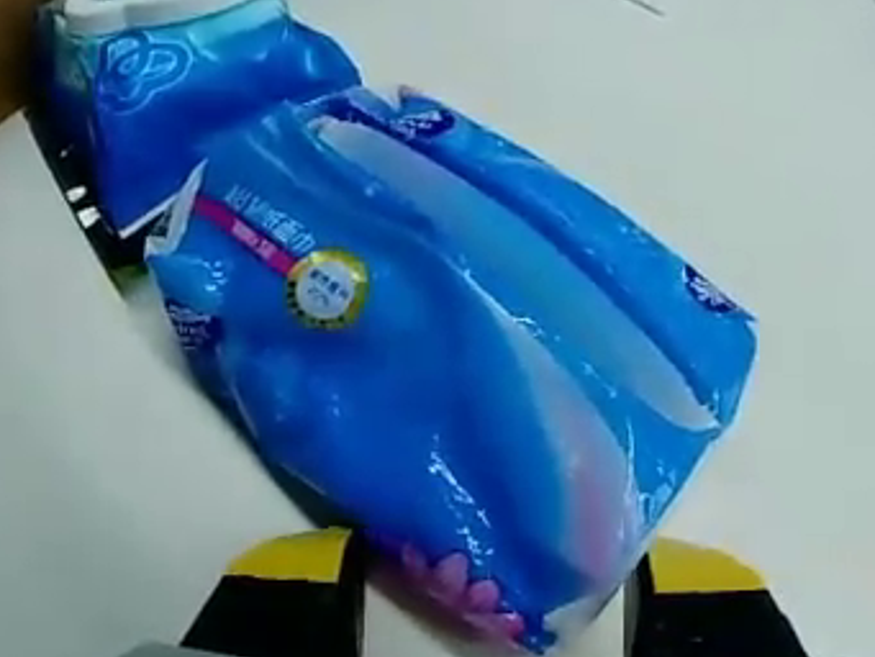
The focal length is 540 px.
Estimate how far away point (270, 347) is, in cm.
11.1
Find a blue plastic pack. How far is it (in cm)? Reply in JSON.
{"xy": [434, 329], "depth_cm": 10.2}
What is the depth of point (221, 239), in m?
0.114
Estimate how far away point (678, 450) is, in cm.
9.0
